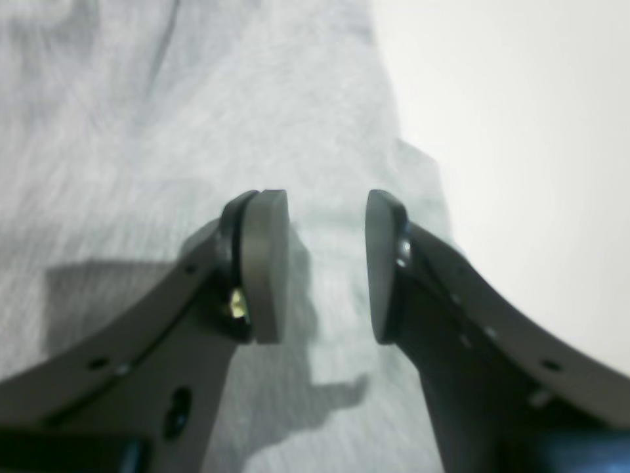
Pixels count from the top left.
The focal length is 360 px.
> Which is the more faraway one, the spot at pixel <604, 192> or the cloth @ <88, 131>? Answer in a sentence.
When the spot at pixel <604, 192> and the cloth @ <88, 131> are compared by camera distance, the farther is the spot at pixel <604, 192>.
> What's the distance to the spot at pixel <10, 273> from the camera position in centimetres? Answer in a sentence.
Along the camera's viewing axis, the spot at pixel <10, 273> is 13.4 centimeters out.
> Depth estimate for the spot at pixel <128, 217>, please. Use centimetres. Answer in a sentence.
Relative to the camera, the spot at pixel <128, 217> sits at a depth of 14.6 centimeters.
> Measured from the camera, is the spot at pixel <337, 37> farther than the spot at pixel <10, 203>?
yes
